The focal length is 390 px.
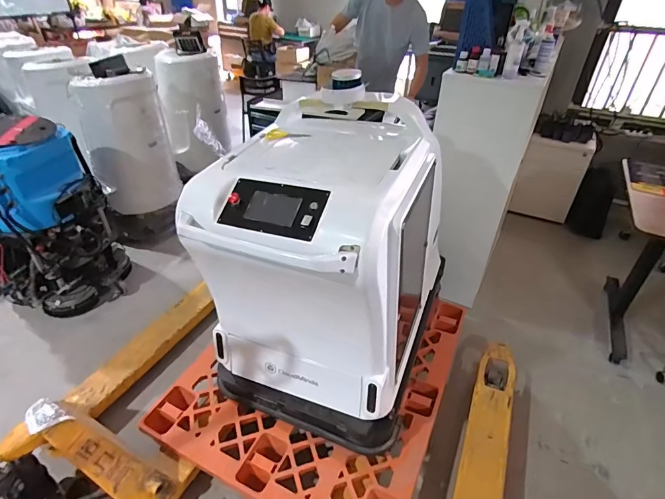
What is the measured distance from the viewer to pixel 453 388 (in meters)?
1.776

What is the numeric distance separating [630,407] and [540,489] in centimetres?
67.8

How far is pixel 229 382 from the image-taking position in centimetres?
154.5

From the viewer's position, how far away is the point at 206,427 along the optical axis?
1.434m

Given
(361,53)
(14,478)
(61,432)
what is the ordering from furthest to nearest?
(361,53), (61,432), (14,478)

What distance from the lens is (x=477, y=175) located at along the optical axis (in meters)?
1.747

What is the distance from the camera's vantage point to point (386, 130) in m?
1.302

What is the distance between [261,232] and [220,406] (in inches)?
33.59

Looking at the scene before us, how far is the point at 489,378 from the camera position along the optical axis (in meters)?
1.749

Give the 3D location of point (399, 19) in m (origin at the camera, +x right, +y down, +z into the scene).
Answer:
(0.399, -1.364, 2.331)

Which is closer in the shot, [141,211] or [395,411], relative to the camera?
[395,411]

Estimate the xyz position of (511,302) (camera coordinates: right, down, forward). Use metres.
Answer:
(0.986, 0.289, 2.181)

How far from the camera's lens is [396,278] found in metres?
1.036

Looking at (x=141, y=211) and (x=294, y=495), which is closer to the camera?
(x=294, y=495)

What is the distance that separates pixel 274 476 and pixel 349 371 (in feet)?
1.499

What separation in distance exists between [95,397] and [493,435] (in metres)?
1.564

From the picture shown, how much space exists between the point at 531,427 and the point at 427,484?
0.509 meters

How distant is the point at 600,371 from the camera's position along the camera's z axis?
185.5cm

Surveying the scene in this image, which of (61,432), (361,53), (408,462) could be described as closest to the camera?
(61,432)

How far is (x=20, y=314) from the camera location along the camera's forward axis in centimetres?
208.0

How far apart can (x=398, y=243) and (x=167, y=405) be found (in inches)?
44.49

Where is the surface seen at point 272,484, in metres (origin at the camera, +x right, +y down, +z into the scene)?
(-0.200, 0.779, 1.296)

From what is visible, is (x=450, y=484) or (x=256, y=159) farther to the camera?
(x=450, y=484)
